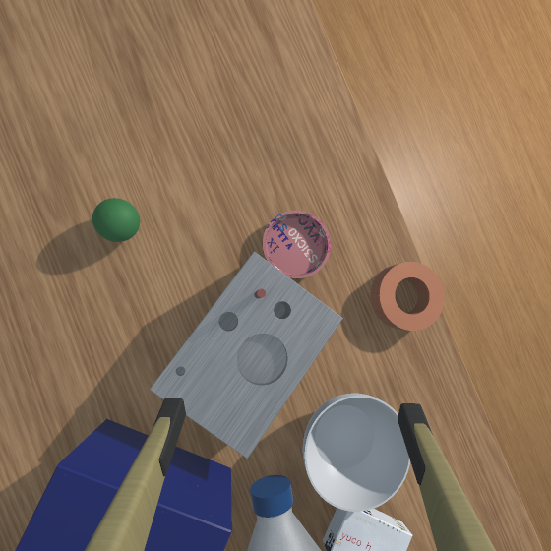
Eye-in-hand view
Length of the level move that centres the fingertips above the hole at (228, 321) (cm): 3 cm
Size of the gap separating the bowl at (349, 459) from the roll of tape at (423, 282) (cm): 6 cm
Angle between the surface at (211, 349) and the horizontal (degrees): 0 degrees
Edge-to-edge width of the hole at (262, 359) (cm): 4 cm
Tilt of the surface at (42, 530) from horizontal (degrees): 0 degrees
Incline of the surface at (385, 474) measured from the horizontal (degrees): 68 degrees
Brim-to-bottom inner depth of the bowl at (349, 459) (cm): 3 cm
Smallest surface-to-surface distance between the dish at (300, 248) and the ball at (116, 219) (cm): 10 cm
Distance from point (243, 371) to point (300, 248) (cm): 12 cm
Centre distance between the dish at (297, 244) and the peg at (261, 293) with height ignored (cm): 6 cm
